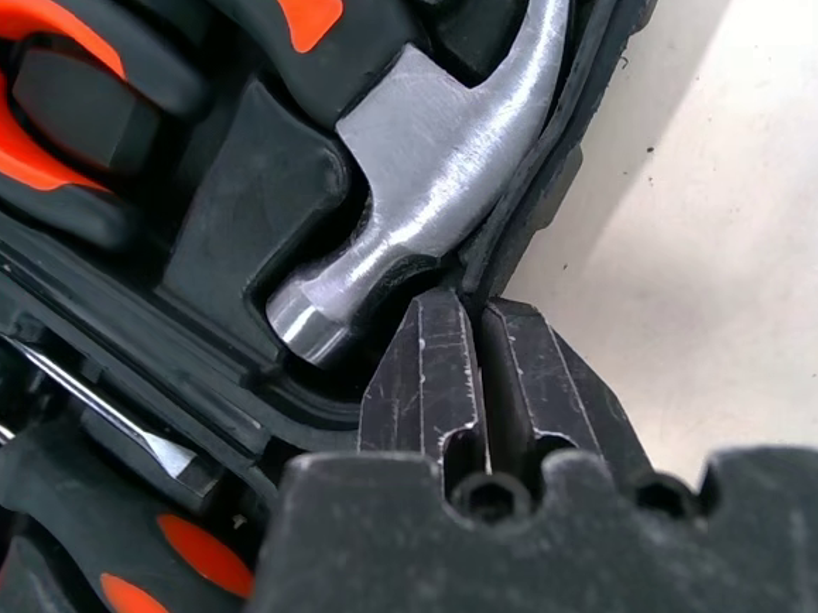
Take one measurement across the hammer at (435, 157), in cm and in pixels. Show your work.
Real size ≈ 3.4 cm
Edges: (366, 96), (491, 207)
Size in pixels = √((491 - 366)² + (207 - 96)²) = 167 px
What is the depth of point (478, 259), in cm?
10.6
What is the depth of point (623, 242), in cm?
12.1
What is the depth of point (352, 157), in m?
0.114
